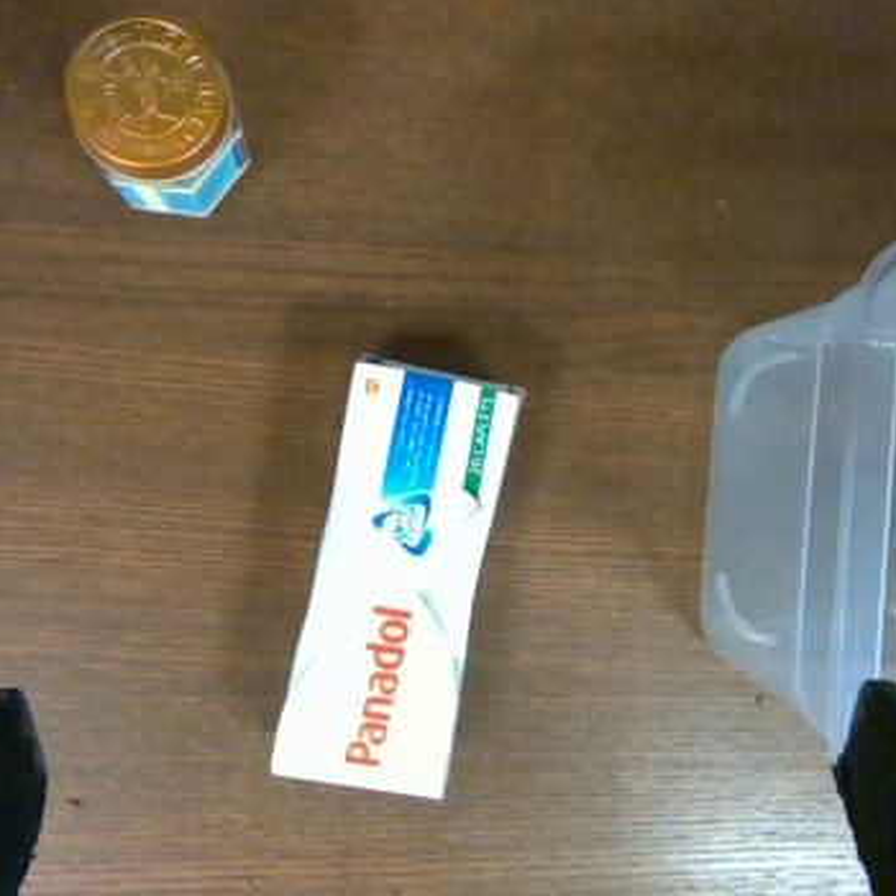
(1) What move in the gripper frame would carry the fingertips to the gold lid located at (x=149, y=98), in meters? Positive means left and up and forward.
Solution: (0.075, 0.057, 0.152)
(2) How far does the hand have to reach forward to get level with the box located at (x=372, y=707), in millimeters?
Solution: 106
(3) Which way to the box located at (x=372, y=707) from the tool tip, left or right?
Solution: left
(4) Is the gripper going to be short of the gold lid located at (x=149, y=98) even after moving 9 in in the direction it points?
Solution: No.
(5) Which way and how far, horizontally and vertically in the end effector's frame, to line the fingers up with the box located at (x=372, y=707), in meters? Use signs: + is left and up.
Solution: (0.022, -0.100)
